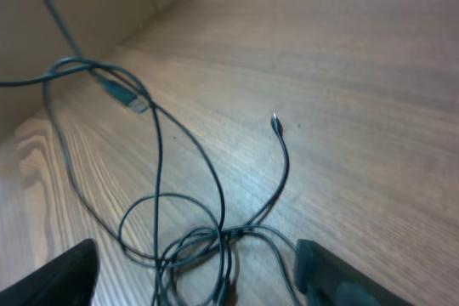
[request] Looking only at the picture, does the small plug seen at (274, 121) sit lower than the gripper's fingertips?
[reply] No
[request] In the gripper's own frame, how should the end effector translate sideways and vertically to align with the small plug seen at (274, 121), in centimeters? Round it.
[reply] Right by 9 cm, down by 3 cm
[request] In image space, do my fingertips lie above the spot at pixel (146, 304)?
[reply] Yes
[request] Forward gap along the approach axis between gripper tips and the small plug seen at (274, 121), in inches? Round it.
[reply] Approx. 9 in
